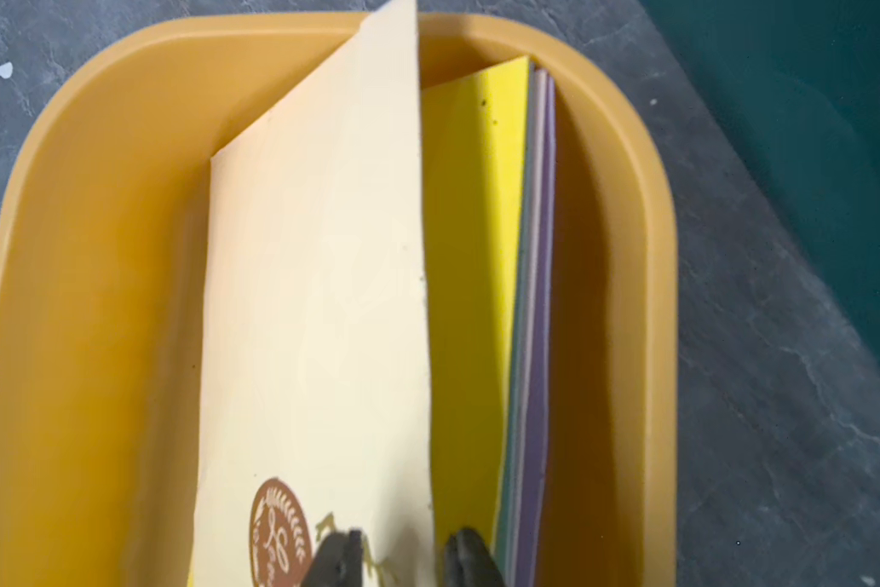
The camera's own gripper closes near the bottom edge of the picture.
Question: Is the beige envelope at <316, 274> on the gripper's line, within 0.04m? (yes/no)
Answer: Yes

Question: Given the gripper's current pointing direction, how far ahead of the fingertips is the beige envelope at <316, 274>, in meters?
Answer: Approximately 0.061m

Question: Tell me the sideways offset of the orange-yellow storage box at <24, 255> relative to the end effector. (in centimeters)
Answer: 10.2cm to the left

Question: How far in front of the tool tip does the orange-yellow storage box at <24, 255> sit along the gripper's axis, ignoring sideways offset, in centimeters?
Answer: Approximately 7.2cm

